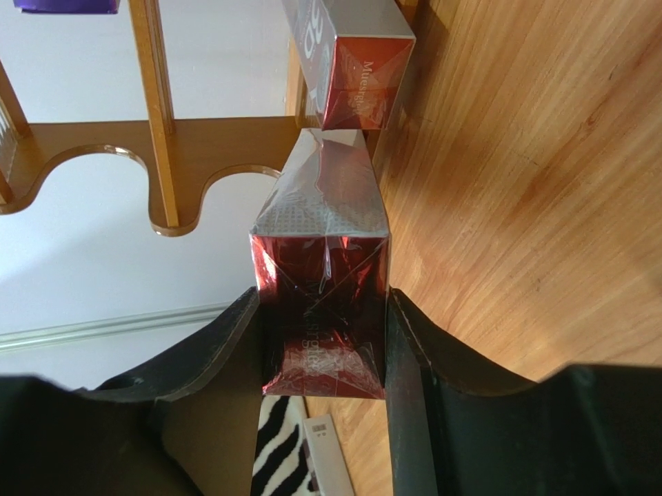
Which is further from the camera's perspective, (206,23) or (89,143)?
(206,23)

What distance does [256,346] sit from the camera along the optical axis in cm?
12.7

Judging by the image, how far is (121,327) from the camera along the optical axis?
1.046 meters

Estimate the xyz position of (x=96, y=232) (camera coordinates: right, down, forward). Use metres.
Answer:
(-0.423, -0.028, 0.791)

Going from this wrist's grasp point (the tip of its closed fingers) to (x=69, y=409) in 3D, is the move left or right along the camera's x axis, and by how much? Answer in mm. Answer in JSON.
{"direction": "left", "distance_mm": 22}

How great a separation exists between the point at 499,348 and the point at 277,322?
0.127 metres

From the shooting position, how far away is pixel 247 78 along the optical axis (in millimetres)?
603

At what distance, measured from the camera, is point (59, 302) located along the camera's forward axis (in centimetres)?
94.0

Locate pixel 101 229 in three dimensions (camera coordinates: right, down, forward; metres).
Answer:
(-0.412, -0.034, 0.788)

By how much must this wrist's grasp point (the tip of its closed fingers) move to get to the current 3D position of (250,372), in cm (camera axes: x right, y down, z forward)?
(-1.8, 1.7, -2.9)

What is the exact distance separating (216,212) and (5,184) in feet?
1.541

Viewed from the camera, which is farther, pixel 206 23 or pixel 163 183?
pixel 206 23

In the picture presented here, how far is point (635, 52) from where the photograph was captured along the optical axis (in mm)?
128

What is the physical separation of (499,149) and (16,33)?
0.565 metres

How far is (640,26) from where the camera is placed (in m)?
0.125

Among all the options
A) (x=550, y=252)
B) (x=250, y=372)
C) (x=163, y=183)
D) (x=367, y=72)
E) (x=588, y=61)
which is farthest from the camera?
(x=163, y=183)

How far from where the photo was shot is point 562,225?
0.536 ft

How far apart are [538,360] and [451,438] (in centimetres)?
13.9

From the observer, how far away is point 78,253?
82.5 centimetres

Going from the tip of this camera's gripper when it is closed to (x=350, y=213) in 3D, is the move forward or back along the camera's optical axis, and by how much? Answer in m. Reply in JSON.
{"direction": "back", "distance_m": 0.020}

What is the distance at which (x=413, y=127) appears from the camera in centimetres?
26.9

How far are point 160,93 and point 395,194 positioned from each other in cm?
16.7

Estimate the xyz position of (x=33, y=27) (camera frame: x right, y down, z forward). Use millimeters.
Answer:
(-338, -252, 493)

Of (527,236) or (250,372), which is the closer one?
(250,372)

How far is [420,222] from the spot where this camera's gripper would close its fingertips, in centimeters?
14.3

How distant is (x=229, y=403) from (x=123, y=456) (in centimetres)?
4.3

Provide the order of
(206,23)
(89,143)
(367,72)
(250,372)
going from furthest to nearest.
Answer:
(206,23) > (89,143) > (367,72) > (250,372)
